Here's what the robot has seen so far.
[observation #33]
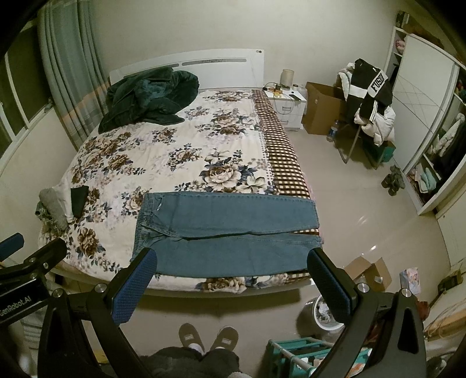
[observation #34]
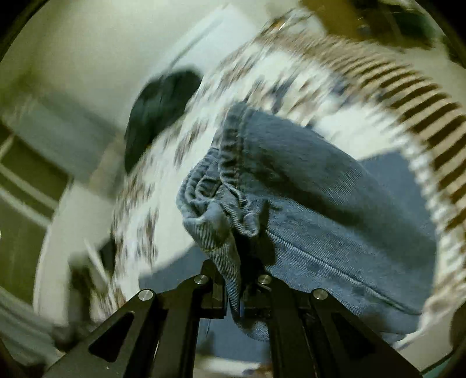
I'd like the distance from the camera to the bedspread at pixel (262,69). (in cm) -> 67.3 centimeters.
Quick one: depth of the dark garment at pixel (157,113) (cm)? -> Depth: 145.1 centimeters.
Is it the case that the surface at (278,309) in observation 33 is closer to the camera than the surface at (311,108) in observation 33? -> yes
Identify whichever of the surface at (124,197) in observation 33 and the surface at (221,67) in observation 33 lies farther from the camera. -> The surface at (221,67) in observation 33 is farther.
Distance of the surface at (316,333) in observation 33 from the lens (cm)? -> 82.3 centimeters.
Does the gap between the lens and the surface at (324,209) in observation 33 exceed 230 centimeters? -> no
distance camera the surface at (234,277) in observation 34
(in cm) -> Roughly 8.5 centimeters from the viewpoint.
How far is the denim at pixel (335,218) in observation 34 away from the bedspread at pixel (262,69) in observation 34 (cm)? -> That's roughly 81.9 centimeters.
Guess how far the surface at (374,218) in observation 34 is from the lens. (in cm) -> The surface at (374,218) in observation 34 sits about 13.1 centimeters away.
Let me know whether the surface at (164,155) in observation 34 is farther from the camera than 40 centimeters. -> yes
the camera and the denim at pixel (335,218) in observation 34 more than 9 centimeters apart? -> yes
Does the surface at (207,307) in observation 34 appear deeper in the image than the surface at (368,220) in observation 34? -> no
